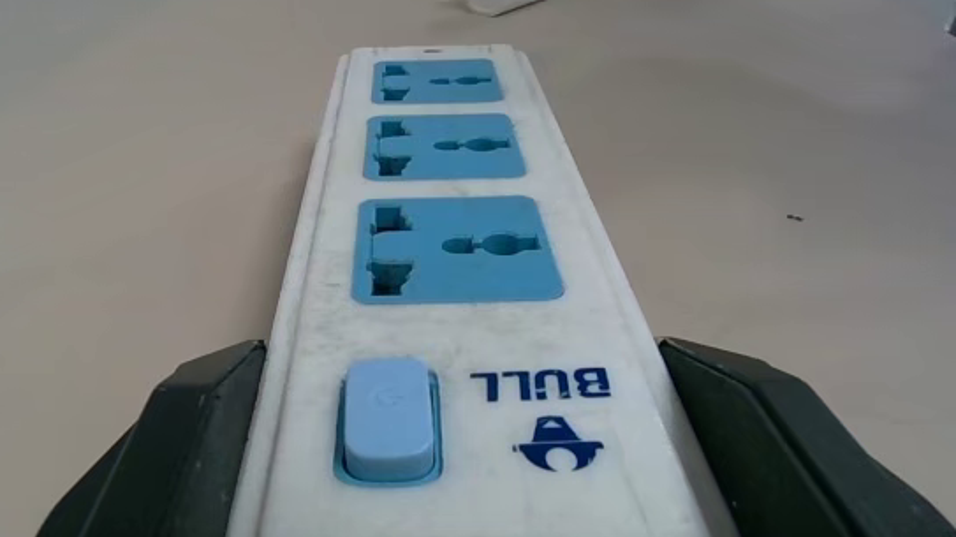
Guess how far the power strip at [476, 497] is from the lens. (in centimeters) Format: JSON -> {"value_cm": 7.9}
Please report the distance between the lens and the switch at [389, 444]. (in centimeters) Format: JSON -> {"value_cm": 8.0}
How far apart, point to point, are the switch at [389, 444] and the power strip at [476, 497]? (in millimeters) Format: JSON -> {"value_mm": 11}
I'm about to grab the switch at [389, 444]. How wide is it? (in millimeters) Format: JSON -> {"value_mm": 11}
